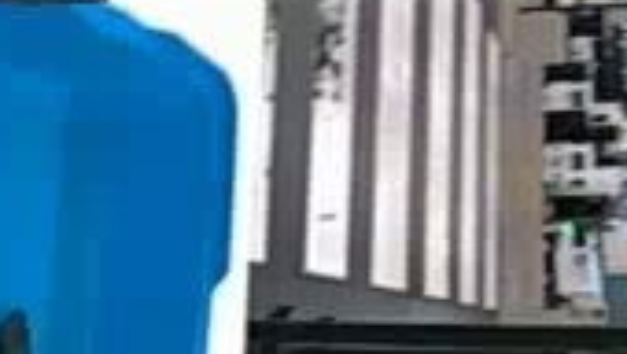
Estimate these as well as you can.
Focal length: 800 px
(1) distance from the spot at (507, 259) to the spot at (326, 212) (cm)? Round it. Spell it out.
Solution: four hundred sixty centimetres
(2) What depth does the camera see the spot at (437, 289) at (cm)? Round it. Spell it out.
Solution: four hundred fifty-four centimetres
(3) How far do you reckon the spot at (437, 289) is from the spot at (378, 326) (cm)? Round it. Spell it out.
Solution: two hundred ninety-three centimetres
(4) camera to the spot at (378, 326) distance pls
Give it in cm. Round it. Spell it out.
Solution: one hundred sixty-nine centimetres
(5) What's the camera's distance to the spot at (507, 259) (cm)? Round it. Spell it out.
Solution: seven hundred seventeen centimetres
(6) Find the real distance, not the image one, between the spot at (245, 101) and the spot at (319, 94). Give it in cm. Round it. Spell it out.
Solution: two hundred twenty-seven centimetres
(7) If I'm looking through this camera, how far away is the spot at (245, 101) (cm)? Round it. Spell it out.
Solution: sixty-six centimetres
